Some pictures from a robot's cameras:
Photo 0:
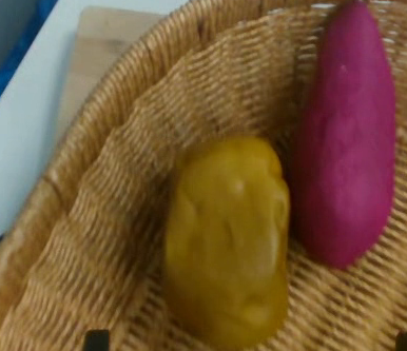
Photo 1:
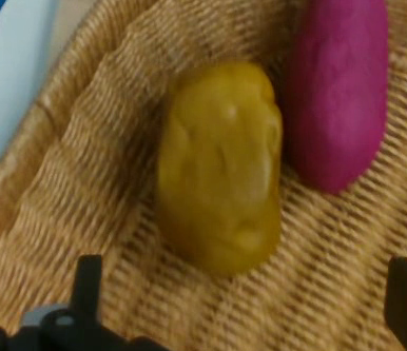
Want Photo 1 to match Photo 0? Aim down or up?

up

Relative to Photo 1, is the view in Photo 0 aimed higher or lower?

higher

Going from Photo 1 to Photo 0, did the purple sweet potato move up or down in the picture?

down

